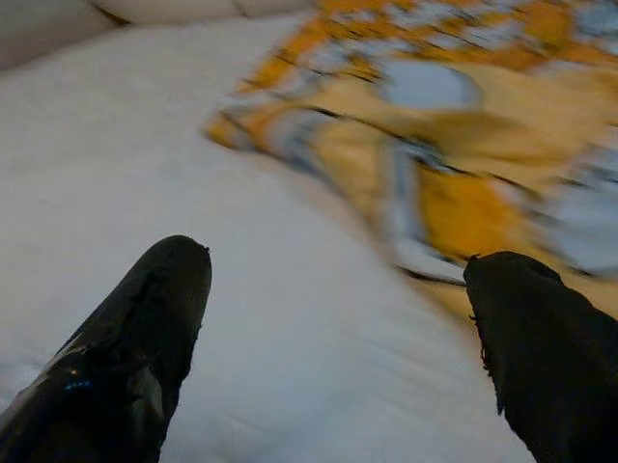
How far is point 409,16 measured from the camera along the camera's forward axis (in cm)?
87.7

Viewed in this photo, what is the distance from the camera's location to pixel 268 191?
419 millimetres

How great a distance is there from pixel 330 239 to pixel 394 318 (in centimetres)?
9.6

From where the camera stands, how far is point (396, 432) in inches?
9.26

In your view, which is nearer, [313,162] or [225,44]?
[313,162]

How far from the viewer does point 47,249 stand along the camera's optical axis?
15.72 inches

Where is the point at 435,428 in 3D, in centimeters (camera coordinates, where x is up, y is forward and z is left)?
(-11.8, 23.2, -7.3)

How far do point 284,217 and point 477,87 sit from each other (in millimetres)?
265

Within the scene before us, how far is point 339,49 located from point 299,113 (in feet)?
1.359

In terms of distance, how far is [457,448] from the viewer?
22.4cm

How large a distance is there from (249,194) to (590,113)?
34.5 cm

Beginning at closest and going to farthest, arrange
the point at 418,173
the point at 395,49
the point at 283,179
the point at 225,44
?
the point at 418,173
the point at 283,179
the point at 395,49
the point at 225,44

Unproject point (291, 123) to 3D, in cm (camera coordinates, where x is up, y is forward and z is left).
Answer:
(10.9, 40.9, 2.0)

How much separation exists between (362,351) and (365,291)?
48 millimetres

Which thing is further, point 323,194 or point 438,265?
point 323,194

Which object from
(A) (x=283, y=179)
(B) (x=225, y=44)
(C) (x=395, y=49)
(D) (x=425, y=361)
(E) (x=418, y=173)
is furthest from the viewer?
(B) (x=225, y=44)

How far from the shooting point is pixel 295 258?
33.6 centimetres

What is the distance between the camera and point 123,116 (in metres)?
0.663

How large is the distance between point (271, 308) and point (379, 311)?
0.267 ft

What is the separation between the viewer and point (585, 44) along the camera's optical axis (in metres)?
0.613

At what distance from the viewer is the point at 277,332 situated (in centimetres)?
28.7

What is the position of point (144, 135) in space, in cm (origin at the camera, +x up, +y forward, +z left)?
(14.0, 58.6, 24.9)

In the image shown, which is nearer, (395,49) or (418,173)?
(418,173)
